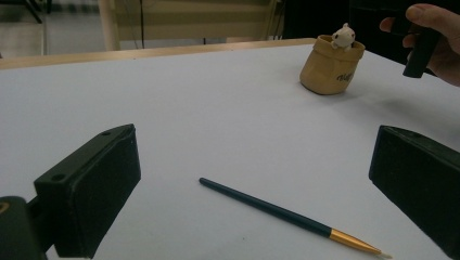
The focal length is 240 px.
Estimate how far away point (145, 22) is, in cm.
146.5
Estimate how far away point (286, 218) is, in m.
0.183
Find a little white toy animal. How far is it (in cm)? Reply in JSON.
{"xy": [344, 37], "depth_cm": 32.2}
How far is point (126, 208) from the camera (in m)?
0.175
